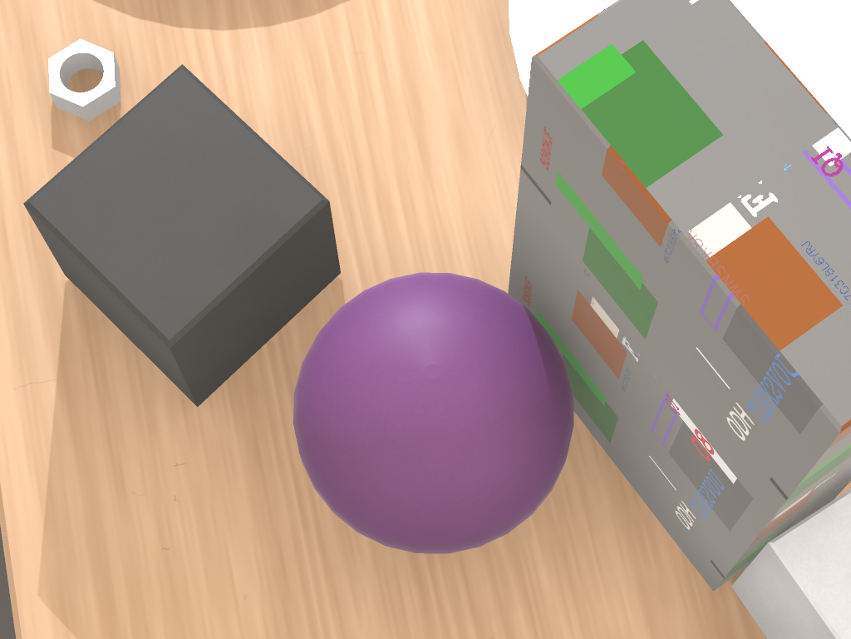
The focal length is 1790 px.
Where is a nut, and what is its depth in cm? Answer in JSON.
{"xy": [76, 62], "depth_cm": 53.2}
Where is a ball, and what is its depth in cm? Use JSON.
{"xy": [433, 413], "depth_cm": 42.7}
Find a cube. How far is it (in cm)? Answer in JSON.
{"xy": [189, 233], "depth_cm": 45.9}
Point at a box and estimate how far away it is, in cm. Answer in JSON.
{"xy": [693, 268], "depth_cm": 34.5}
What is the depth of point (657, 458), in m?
0.452
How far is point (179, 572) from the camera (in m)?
0.487
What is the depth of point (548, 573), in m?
0.486
